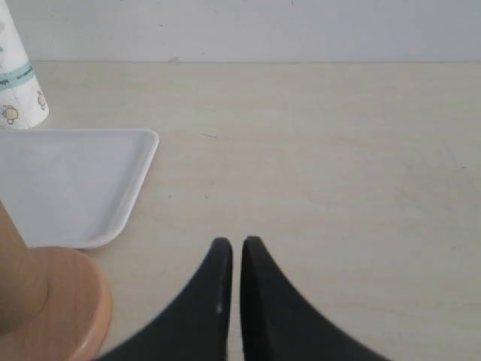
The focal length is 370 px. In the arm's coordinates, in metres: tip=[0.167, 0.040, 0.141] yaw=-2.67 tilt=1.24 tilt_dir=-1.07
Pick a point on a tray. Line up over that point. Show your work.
Tray: pixel (75, 181)
Spot straight below the gripper: below the picture
Error right in the picture: about -0.191 m
Error up in the picture: about 0.239 m
Picture right, in the arm's axes = (cos(yaw), sin(yaw)) = (cos(-2.67), sin(-2.67)) = (-0.891, -0.454)
Picture up, in the arm's axes = (-sin(yaw), cos(yaw)) = (0.454, -0.891)
Move = error right * picture right + error up * picture up = -0.191 * (-0.891, -0.454) + 0.239 * (0.454, -0.891) = (0.279, -0.126) m
Target = tip + move = (0.167, 0.040) + (0.279, -0.126) = (0.446, -0.086) m
Length of the move = sqrt(0.279^2 + (-0.126)^2) = 0.306 m
Lined up before moving (within 0.02 m)? 0.306 >= 0.02, so no
